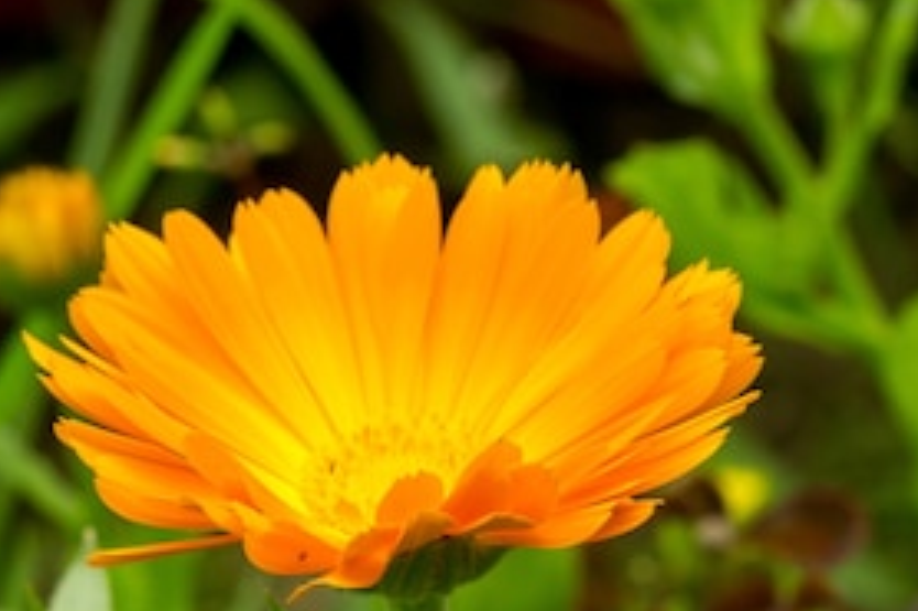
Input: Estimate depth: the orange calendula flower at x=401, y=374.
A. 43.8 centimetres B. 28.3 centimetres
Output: A.
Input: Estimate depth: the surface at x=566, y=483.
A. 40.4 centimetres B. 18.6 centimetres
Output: A.
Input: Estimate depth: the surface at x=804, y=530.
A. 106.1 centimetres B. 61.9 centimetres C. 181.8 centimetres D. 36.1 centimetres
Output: B.
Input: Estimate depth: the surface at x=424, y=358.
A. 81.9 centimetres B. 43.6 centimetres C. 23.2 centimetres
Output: B.
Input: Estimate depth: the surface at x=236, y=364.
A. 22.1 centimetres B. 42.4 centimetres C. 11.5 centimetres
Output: B.
